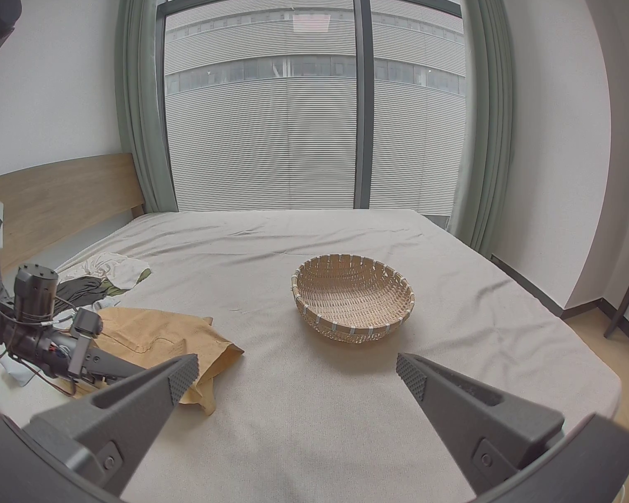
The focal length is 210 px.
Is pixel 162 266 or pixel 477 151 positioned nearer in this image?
pixel 162 266

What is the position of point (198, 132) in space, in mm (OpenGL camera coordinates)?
(-796, 836, -1247)

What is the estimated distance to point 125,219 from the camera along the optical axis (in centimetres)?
119.3

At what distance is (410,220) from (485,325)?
0.85 meters

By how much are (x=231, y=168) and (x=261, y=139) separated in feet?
0.94

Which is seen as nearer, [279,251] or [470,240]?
[279,251]

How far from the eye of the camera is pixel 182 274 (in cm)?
63.2

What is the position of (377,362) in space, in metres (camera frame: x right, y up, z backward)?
(0.118, -0.203, -0.365)

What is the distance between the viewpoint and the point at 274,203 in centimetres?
149.0

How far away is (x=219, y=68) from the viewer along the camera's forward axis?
108.6cm

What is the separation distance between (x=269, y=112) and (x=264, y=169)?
38.9 cm

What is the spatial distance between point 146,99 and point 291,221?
1.28 m

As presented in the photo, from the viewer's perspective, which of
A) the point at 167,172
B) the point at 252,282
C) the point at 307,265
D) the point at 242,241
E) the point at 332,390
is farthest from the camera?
the point at 167,172

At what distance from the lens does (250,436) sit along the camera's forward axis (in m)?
0.24

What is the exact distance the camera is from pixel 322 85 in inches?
47.07

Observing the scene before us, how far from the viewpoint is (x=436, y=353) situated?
1.224 feet

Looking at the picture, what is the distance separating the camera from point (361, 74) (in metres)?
1.11

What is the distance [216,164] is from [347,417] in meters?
1.56

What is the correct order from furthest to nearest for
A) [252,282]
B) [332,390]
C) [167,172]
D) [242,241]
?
1. [167,172]
2. [242,241]
3. [252,282]
4. [332,390]

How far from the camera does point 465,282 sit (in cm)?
59.7

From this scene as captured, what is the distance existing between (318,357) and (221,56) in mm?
1778

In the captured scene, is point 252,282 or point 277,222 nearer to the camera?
point 252,282

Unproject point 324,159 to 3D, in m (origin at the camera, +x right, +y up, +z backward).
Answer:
(0.075, 0.630, -1.401)
